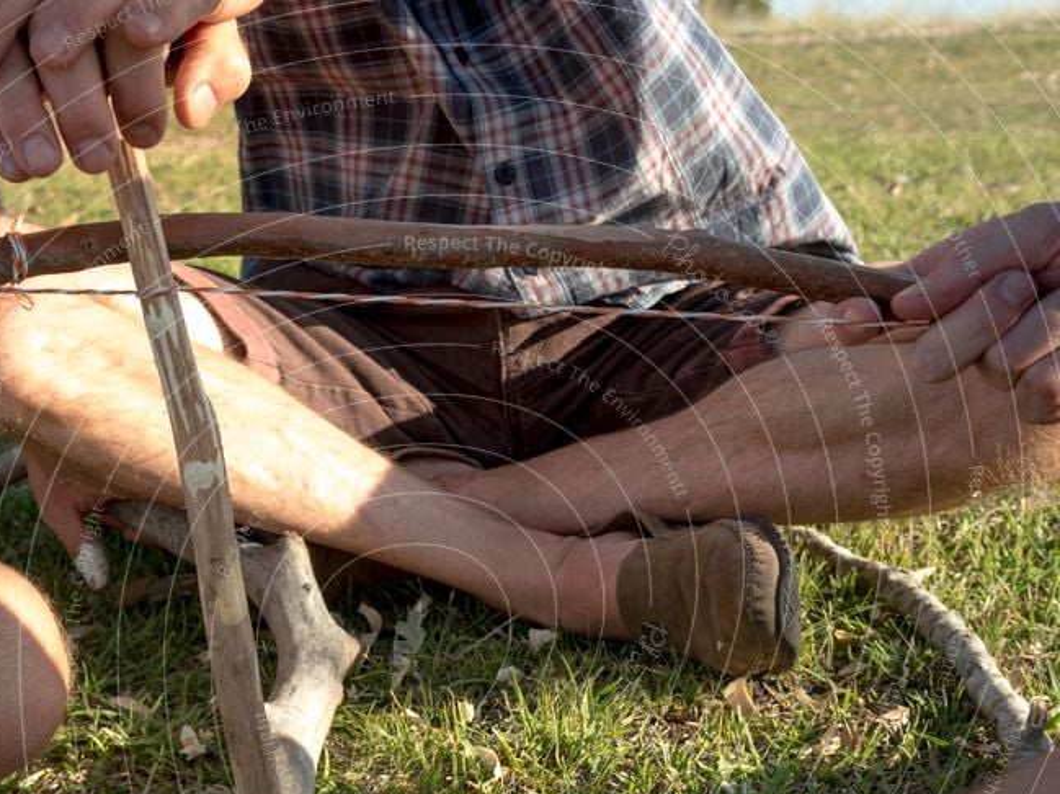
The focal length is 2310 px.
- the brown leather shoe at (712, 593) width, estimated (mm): 92
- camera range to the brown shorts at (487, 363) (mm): 1265
